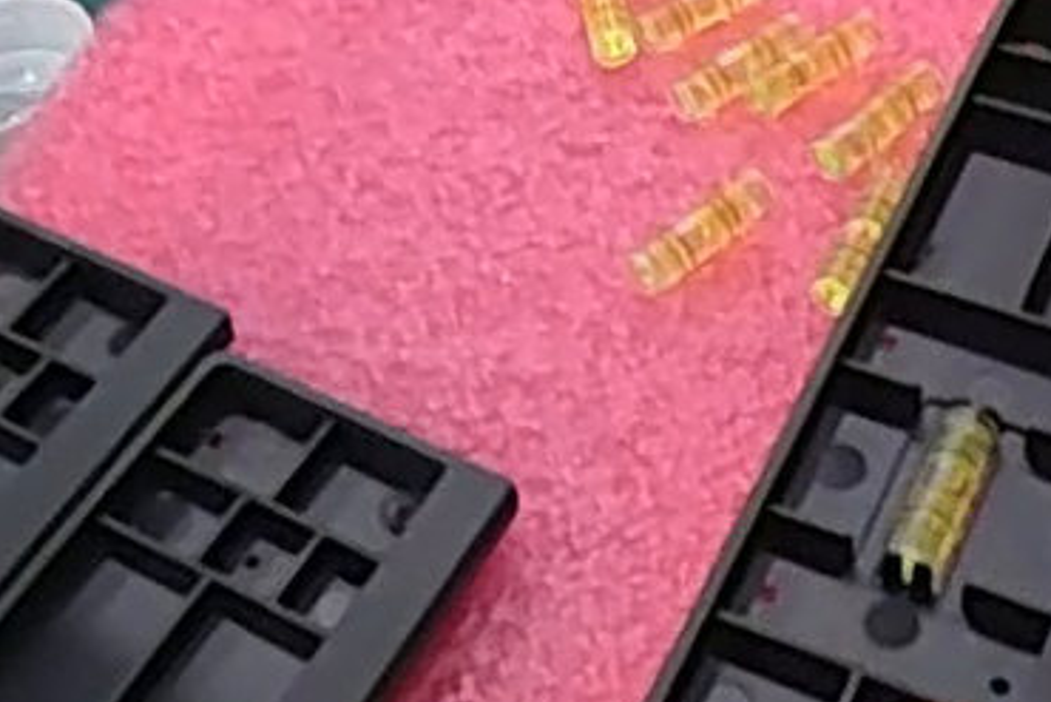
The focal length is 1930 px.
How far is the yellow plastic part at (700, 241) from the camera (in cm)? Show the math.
Edges: (636, 285), (766, 186)
Real span ≈ 2.0 cm
Span in the image = √((766 - 636)² + (285 - 186)²) = 163 px
Depth = focal length · real span / span in the image = 1930 · 2.0 / 163 = 23.7 cm
